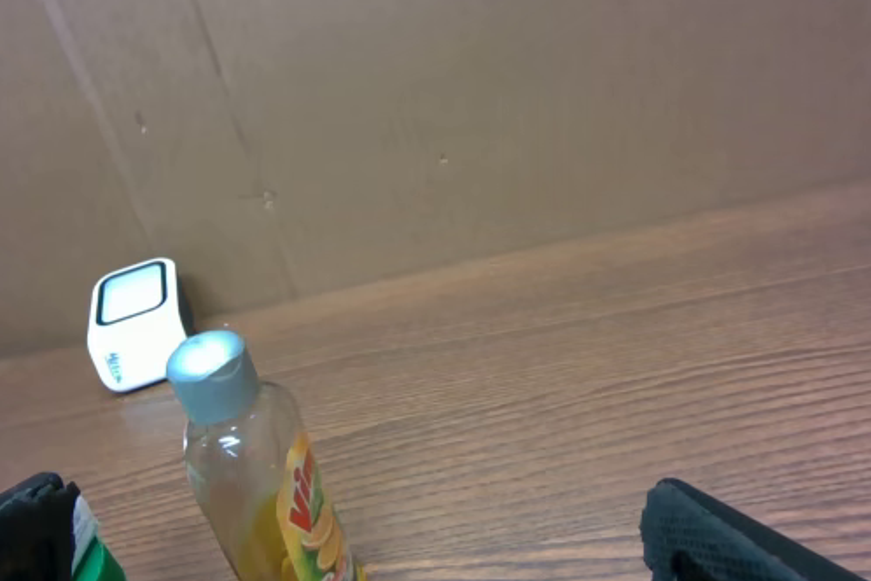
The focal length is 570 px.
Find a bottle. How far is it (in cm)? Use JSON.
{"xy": [263, 499], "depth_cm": 22.2}
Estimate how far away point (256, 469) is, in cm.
22.0
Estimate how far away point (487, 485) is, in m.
0.333
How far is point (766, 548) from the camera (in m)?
0.068
